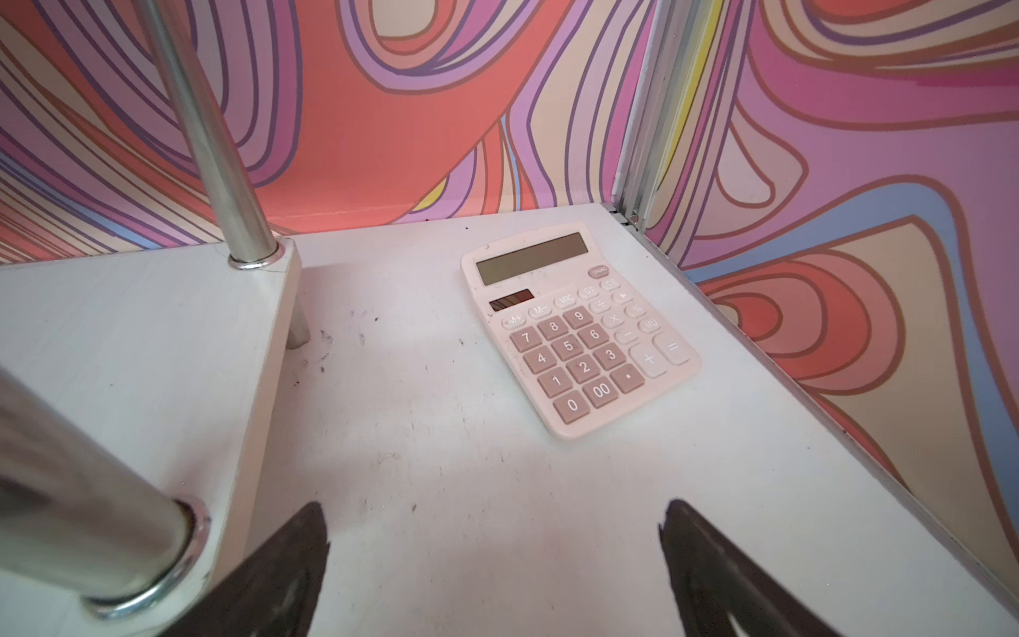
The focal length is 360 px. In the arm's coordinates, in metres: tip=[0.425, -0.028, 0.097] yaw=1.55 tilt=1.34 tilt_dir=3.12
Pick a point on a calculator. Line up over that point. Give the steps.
Calculator: pixel (596, 354)
Going straight down, the gripper lands at: (486, 618)
Gap right in the picture ≈ 0.069 m
Gap up in the picture ≈ 0.129 m
Picture right, in the arm's axes = (cos(yaw), sin(yaw)) = (cos(1.55), sin(1.55)) = (0.021, 1.000)
Picture up, in the arm's axes = (-sin(yaw), cos(yaw)) = (-1.000, 0.021)
Move = gap right × picture right + gap up × picture up = 0.069 × (0.021, 1.000) + 0.129 × (-1.000, 0.021) = (-0.128, 0.072) m
Target = tip + move = (0.425, -0.028) + (-0.128, 0.072) = (0.297, 0.044) m
Distance to move = √((-0.128)² + 0.072²) = 0.147 m
Lined up before moving (within 0.02 m)? 0.147 ≥ 0.02, so no
